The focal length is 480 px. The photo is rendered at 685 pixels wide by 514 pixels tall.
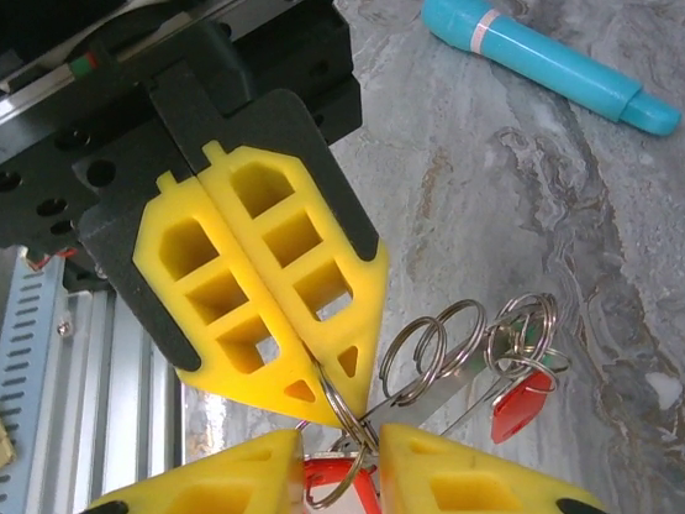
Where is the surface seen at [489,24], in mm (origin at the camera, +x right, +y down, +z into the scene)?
(125, -198, 413)

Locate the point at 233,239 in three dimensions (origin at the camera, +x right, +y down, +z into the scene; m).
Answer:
(-0.022, -0.004, 0.098)

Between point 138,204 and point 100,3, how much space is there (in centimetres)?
4.3

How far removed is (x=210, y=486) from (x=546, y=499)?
47mm

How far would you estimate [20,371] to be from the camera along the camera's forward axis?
33.6 cm

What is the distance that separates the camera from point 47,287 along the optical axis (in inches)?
14.61

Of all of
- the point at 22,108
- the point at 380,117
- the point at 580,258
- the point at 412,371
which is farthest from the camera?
the point at 380,117

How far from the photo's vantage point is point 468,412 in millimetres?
276

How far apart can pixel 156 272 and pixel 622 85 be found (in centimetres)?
39.2

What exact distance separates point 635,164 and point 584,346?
0.159m

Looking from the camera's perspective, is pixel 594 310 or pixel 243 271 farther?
pixel 594 310

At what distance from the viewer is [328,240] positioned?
10.0 cm

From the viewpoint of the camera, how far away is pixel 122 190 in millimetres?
99

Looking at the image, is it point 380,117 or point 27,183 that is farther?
point 380,117

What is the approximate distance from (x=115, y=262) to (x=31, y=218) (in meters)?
0.032

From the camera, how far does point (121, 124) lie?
103mm

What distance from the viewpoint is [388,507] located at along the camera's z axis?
0.256ft

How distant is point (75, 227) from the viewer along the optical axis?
122 millimetres

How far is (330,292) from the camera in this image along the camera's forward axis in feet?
0.365

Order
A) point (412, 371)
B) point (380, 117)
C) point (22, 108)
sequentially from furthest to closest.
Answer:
point (380, 117) → point (412, 371) → point (22, 108)

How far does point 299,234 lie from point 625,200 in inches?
12.98

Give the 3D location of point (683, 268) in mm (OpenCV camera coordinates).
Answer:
(226, 8, 319)
